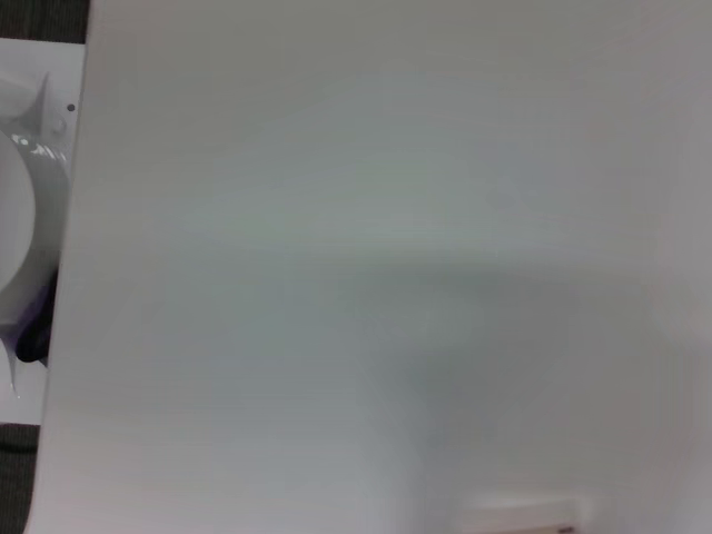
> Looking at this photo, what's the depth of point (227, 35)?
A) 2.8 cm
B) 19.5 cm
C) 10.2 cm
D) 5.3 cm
B
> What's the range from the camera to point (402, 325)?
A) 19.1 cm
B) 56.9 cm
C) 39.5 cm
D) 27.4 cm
A
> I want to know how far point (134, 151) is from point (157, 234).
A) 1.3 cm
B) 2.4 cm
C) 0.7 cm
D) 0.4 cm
B
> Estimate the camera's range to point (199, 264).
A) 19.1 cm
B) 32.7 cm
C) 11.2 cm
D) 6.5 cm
A
